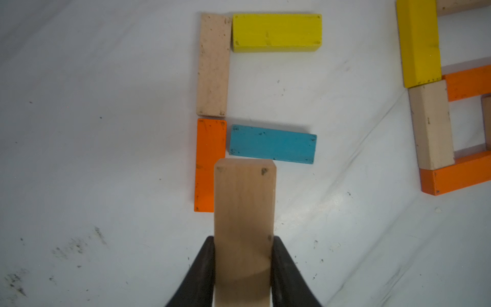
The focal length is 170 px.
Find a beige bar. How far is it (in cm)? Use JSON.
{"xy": [213, 65], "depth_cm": 16.3}
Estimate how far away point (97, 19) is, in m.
0.166
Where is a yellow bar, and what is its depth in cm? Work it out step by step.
Pixel: (276, 32)
Edges: (232, 33), (322, 33)
Size in pixels = 322 − 232 = 90 px
True size ≈ 8.9 cm
Depth = focal length × true size / size in pixels = 170 × 8.9 / 90 = 16.8 cm
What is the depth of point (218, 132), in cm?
16.8
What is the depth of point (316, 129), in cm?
19.1
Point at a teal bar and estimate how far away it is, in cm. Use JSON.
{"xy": [272, 143], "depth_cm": 17.3}
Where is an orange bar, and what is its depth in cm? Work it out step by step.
Pixel: (205, 164)
Edges: (209, 212), (212, 119)
Size in pixels = √((212 − 209)² + (212 − 119)²) = 93 px
True size ≈ 8.7 cm
Depth = focal length × true size / size in pixels = 170 × 8.7 / 93 = 15.9 cm
